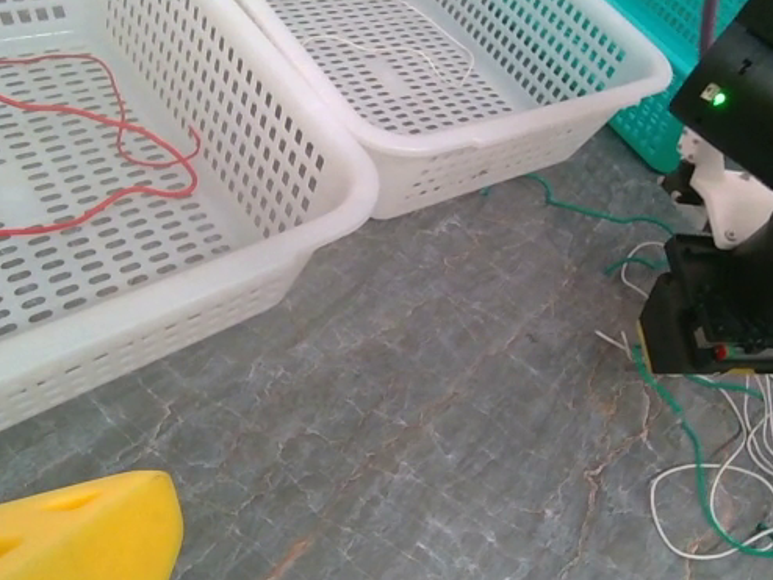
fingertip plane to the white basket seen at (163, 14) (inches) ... 13.3
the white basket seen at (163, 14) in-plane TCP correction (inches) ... left 7.8, then up 2.1
